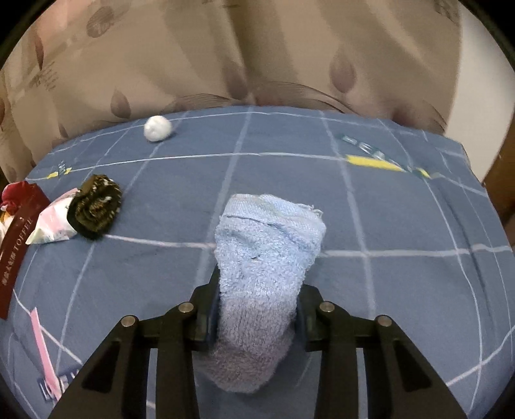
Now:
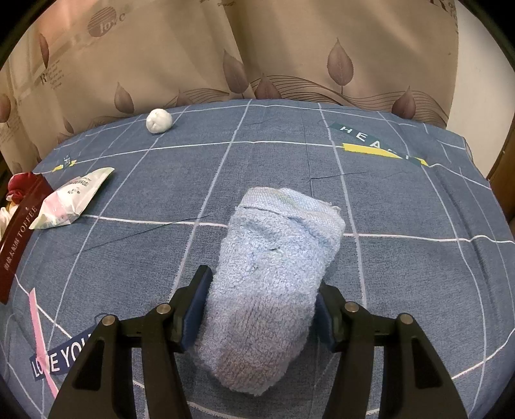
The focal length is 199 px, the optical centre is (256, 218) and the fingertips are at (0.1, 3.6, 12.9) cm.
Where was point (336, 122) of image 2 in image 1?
[340, 132]
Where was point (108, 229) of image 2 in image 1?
[110, 248]
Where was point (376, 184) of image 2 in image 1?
[380, 198]
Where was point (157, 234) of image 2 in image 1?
[164, 255]
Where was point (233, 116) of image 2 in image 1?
[235, 124]
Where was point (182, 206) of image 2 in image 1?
[188, 224]
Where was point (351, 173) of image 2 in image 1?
[355, 187]
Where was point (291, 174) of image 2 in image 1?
[299, 189]
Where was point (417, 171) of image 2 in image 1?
[419, 183]
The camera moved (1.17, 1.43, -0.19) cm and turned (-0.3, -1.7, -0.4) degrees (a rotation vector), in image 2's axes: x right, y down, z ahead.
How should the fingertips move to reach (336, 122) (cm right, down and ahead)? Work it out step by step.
Match in image 1: (340, 132)
Lens distortion: too large to triangulate
Depth by eye ~ 25.5 cm
Right of the camera ~ 12.1 cm
Down from the camera ~ -14.4 cm
From the fingertips = (right, down, depth) - fingertips = (12.1, -14.4, 25.5) - (0.1, 3.6, 12.9) = (12.0, -18.0, 12.6) cm
Between the fingers? no
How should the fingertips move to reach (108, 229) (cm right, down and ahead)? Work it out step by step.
Match in image 1: (110, 248)
Lens distortion: too large to triangulate
Depth by eye ~ 15.3 cm
Right of the camera ~ -14.3 cm
Down from the camera ~ 1.1 cm
From the fingertips = (right, down, depth) - fingertips = (-14.3, 1.1, 15.3) - (0.1, 3.6, 12.9) = (-14.4, -2.5, 2.4) cm
Between the fingers? no
